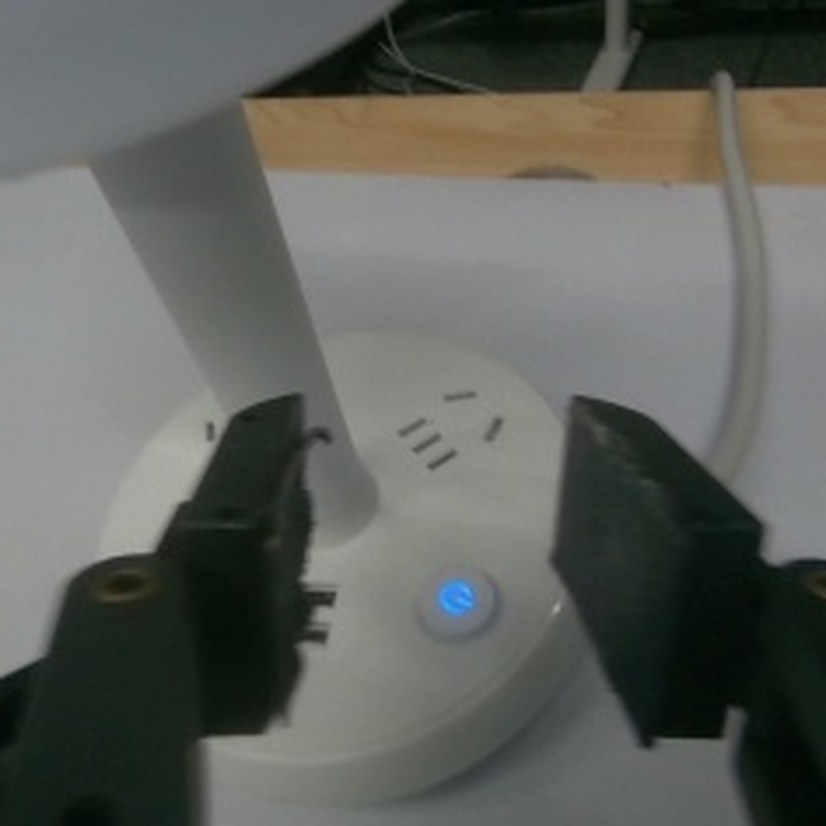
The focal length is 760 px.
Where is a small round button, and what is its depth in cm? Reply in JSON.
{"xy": [460, 596], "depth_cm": 15.2}
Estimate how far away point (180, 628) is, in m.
0.065
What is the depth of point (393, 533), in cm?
16.6
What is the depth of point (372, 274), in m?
0.272
